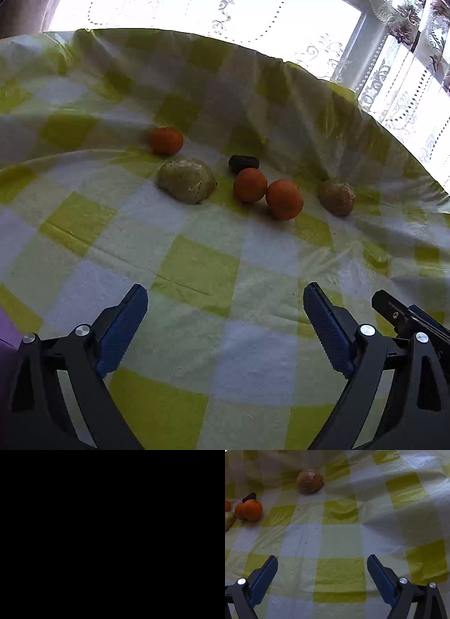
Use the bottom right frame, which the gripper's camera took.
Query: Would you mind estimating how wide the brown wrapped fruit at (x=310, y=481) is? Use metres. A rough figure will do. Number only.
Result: 0.06
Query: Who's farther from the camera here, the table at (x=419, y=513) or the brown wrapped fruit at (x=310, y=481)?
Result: brown wrapped fruit
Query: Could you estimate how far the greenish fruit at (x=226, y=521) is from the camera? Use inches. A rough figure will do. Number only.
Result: 8
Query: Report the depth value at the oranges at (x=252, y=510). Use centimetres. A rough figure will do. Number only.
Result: 19
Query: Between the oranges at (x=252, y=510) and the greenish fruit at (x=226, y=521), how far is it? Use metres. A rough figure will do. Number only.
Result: 0.10
